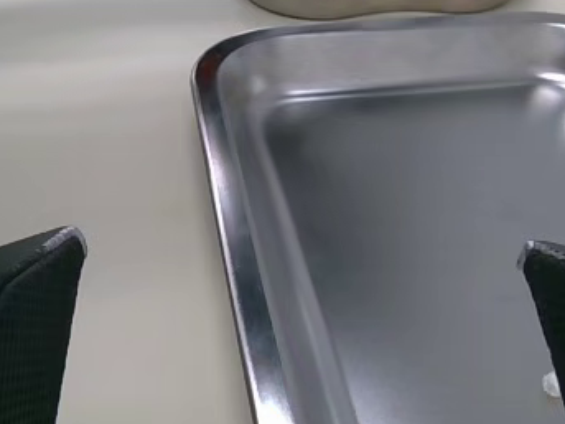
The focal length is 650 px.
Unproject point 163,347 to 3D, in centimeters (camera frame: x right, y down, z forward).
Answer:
(-3.5, 4.0, 18.8)

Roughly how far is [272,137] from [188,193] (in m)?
0.049

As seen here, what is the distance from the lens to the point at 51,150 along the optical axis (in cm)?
25.8

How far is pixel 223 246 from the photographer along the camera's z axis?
0.188m

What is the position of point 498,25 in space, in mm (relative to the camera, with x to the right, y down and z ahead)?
(102, -88, 307)

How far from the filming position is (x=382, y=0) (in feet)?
1.163

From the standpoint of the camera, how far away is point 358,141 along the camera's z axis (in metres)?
0.272

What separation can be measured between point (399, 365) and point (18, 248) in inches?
5.19

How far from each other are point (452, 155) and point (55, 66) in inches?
7.52

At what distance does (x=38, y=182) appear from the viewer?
0.797 ft

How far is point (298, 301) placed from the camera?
20.2 cm

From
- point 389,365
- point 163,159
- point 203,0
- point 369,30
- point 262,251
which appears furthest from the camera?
point 203,0

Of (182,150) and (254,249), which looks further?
(182,150)

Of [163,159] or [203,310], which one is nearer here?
[203,310]

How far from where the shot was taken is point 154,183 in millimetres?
243

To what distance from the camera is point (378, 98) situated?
0.297 m

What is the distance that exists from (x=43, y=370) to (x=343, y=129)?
0.211 m

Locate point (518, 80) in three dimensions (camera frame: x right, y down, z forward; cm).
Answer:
(11.2, -6.3, 31.2)

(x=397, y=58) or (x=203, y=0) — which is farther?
(x=203, y=0)

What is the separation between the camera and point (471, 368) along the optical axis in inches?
7.48

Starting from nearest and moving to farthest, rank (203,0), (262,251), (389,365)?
(389,365) < (262,251) < (203,0)

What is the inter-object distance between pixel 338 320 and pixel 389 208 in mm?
59

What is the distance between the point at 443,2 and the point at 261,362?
0.885 feet
